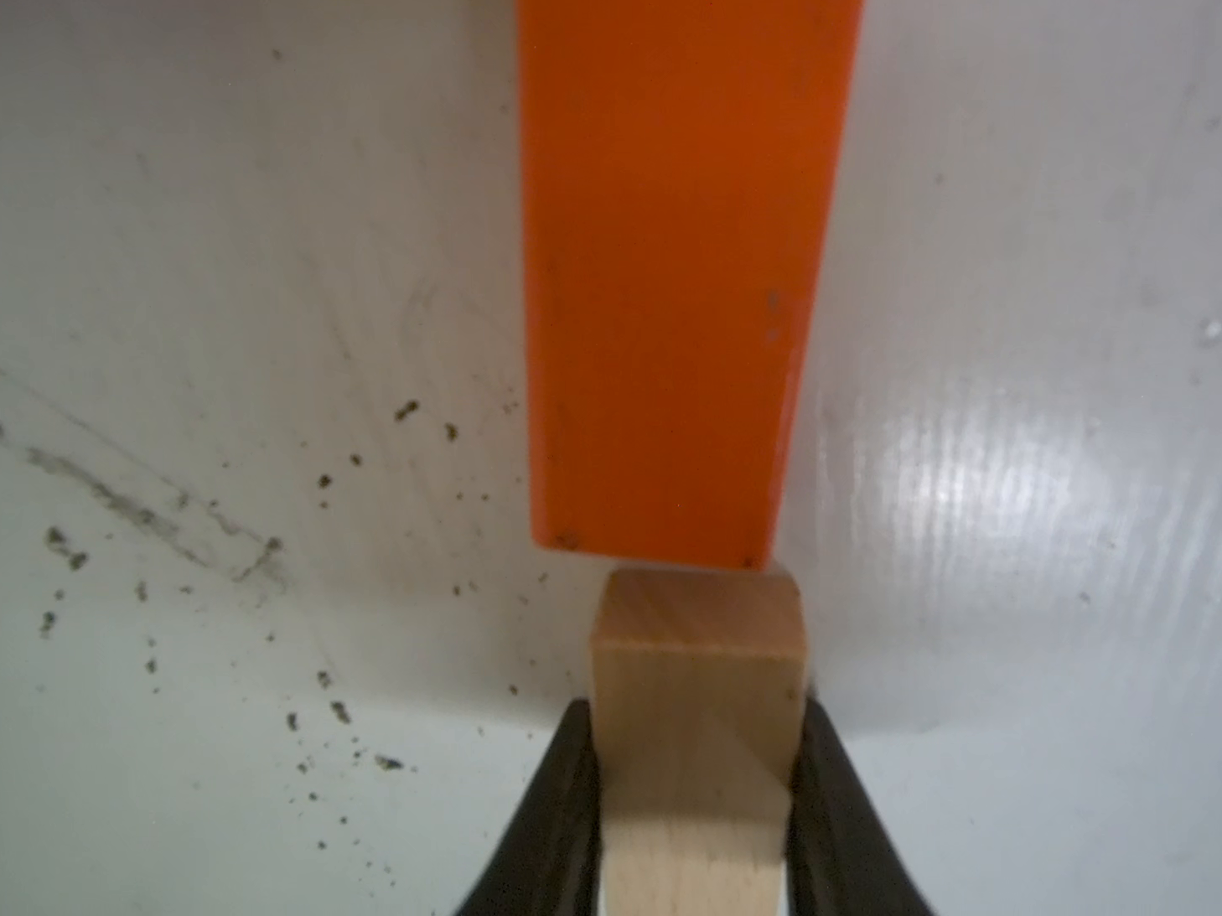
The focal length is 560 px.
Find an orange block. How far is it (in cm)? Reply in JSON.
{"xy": [691, 22], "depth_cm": 4.6}
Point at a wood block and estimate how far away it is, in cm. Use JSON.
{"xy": [696, 636], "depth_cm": 7.1}
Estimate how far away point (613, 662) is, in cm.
7.1
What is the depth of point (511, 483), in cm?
8.1
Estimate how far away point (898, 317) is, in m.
0.07
